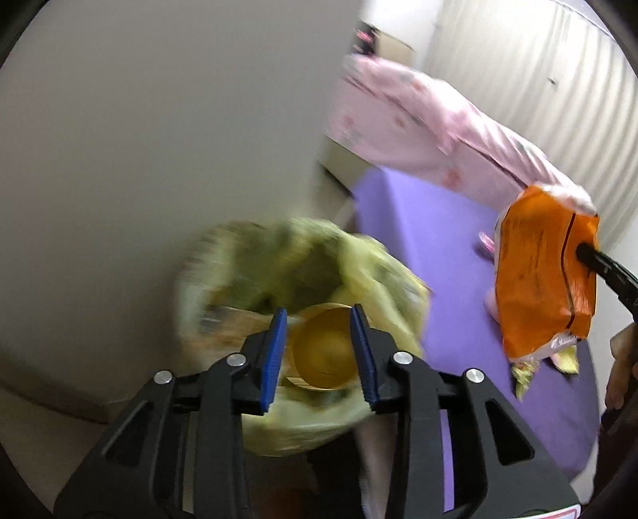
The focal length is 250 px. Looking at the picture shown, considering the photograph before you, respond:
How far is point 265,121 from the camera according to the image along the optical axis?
16.9 cm

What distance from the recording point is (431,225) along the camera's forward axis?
34.6 centimetres

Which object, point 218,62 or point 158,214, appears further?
point 158,214

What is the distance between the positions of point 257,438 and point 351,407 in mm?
74

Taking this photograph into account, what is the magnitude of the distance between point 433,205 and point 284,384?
1.218 feet

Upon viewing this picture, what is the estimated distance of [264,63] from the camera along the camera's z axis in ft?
0.426

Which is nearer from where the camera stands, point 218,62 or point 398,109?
point 218,62

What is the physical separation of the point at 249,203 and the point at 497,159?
764 millimetres

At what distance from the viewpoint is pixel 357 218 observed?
0.464 meters

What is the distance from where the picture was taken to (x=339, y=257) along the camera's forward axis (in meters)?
0.267

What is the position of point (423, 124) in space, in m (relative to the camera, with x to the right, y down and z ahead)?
(0.391, -0.480, 0.746)

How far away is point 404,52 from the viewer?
1.763 m

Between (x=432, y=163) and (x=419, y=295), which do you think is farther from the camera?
(x=432, y=163)

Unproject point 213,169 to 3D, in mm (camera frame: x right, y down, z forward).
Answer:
(-83, -69, 177)

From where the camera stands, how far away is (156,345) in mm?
310

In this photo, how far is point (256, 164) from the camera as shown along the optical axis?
19.8cm

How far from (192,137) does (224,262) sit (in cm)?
11.9
